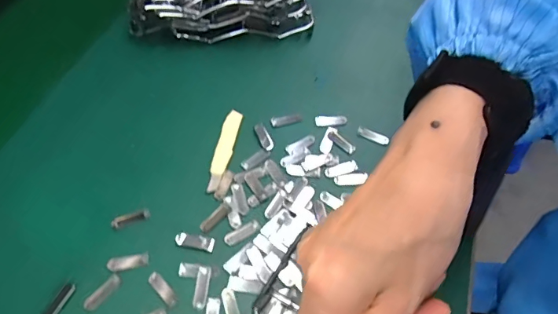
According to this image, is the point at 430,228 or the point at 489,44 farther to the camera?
the point at 489,44

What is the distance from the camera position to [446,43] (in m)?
0.24

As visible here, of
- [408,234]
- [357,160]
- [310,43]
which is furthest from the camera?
[310,43]

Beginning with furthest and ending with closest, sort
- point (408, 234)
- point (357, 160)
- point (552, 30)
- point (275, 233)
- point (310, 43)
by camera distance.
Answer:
point (310, 43) → point (357, 160) → point (275, 233) → point (552, 30) → point (408, 234)

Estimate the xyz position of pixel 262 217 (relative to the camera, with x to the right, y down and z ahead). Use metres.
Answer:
(-0.012, 0.047, 0.341)

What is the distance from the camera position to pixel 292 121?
395mm

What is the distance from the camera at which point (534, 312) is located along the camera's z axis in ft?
0.90

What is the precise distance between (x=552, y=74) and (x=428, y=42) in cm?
6.4

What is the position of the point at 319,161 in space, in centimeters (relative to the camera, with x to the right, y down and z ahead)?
(3.4, 0.4, 37.2)

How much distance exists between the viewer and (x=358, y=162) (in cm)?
37.1

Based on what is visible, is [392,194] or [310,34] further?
[310,34]

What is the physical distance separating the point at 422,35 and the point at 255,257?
0.608ft

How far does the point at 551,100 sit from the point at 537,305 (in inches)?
5.09

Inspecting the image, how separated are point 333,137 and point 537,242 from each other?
17.1 centimetres

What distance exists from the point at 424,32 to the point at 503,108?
0.07 metres

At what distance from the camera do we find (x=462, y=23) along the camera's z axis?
230 millimetres

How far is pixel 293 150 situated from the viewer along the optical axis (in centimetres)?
37.9

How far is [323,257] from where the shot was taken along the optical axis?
0.646ft

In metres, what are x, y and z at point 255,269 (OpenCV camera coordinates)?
(-0.017, 0.080, 0.315)

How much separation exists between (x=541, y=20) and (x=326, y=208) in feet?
0.63

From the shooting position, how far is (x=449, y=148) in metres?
0.20

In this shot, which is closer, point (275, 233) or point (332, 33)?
point (275, 233)

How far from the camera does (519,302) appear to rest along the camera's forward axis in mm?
295
